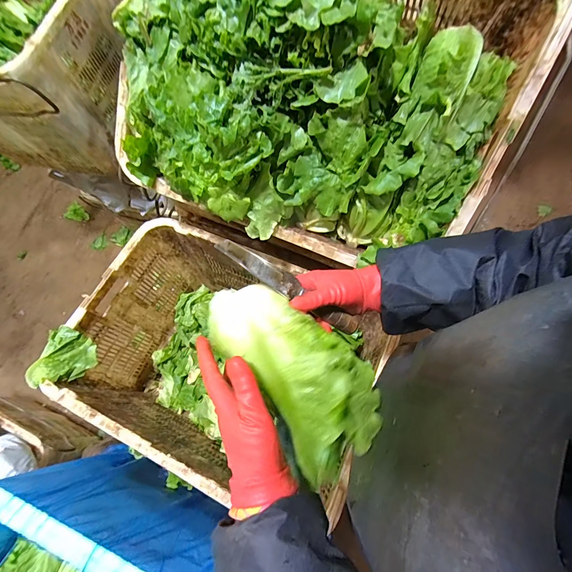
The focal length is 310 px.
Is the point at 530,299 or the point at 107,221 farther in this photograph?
the point at 107,221

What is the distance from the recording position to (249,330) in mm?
309

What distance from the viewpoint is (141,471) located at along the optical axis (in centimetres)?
73.8

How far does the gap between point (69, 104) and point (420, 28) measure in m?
0.772

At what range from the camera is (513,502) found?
0.151 m

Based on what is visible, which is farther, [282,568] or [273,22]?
[273,22]

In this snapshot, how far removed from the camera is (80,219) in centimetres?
161.1

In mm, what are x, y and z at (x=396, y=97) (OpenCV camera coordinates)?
(190, -325, 533)

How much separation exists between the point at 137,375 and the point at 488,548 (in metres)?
0.996

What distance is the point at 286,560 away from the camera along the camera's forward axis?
0.729 feet

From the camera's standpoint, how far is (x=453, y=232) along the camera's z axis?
1.701 feet

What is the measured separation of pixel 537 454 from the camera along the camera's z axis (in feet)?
0.495

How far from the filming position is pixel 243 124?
0.469 m

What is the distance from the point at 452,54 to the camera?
478mm

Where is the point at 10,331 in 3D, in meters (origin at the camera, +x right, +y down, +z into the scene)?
(-1.256, 0.207, 1.414)

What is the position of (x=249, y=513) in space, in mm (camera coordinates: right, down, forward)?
(-29, 180, 246)

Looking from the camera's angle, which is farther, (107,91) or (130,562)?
(107,91)

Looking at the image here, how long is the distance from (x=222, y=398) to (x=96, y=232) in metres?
1.621

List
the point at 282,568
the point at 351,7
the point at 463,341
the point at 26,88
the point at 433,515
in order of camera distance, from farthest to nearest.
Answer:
1. the point at 26,88
2. the point at 351,7
3. the point at 463,341
4. the point at 282,568
5. the point at 433,515

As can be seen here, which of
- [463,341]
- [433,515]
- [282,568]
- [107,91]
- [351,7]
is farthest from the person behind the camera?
[107,91]

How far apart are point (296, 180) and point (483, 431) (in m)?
0.450

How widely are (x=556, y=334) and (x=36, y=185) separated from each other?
2.241 meters

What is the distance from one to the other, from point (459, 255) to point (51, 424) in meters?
1.324
